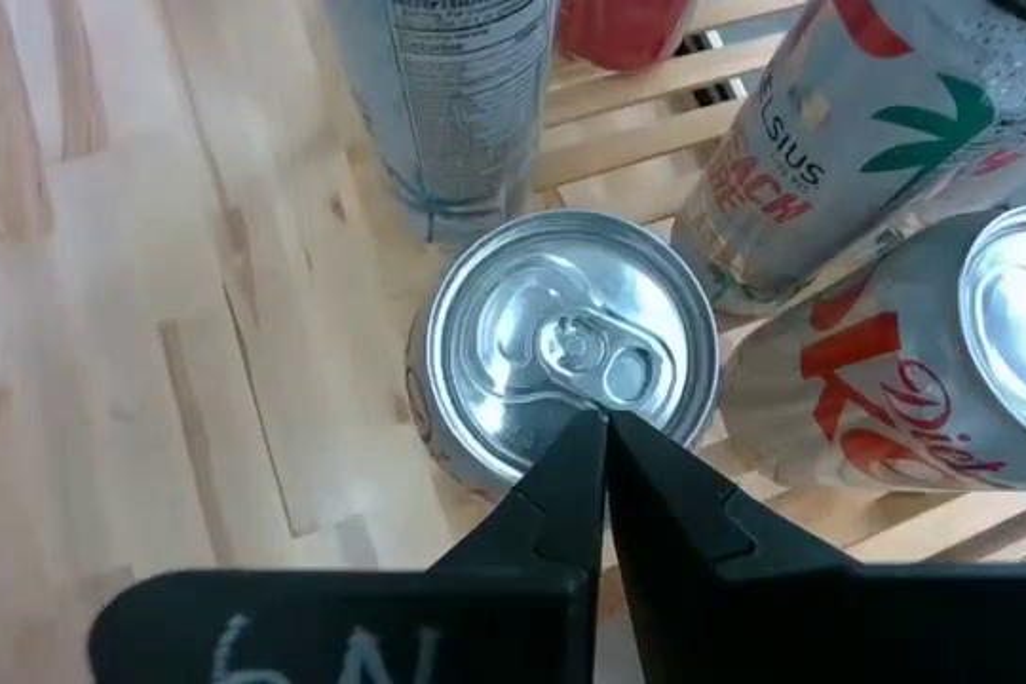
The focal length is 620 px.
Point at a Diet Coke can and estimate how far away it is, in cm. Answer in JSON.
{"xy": [1017, 352], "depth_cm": 12.0}
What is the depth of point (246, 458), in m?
0.371
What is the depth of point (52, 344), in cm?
37.4
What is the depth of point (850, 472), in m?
0.169
